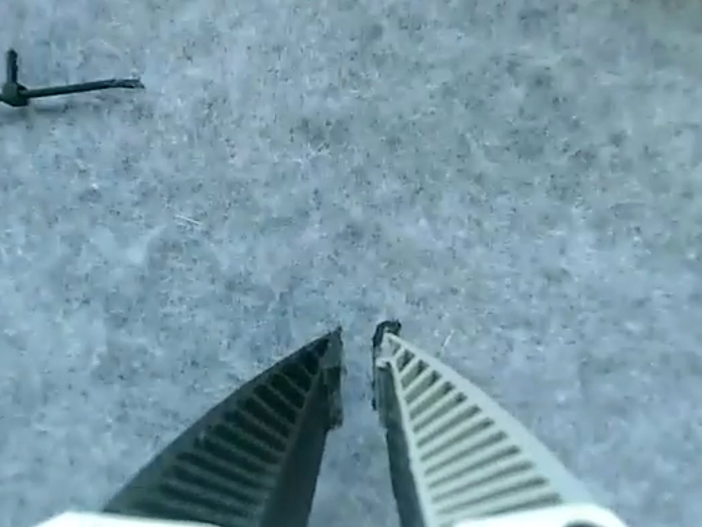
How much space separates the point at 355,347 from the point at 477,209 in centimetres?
4.0

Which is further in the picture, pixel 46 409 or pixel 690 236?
pixel 46 409

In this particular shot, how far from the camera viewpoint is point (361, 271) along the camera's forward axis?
0.135m

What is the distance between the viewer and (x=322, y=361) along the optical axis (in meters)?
0.121

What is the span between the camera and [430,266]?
13.3 cm

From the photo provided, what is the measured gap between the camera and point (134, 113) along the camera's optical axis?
0.484 feet

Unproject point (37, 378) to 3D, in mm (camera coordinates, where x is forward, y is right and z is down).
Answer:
(150, -76, 28)

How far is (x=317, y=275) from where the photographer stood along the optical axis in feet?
0.451

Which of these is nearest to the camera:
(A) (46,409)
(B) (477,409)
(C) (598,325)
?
(B) (477,409)

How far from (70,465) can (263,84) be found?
10.2cm

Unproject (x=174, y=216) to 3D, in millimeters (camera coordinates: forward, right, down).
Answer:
(145, -42, -11)

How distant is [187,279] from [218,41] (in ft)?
0.186

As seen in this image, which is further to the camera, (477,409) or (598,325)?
(598,325)

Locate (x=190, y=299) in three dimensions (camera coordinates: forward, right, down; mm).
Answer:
(143, -37, 9)

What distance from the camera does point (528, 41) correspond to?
0.427 feet

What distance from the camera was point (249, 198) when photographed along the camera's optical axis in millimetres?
141

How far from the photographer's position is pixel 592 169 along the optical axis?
12.7 cm

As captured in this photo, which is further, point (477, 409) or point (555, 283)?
point (555, 283)

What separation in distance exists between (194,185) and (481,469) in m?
0.092

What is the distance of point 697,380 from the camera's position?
0.122m

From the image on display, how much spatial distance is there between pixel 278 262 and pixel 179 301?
2.6 cm

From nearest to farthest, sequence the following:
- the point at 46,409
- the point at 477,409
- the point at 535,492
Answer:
the point at 535,492 → the point at 477,409 → the point at 46,409

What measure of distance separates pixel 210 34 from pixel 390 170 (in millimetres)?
54
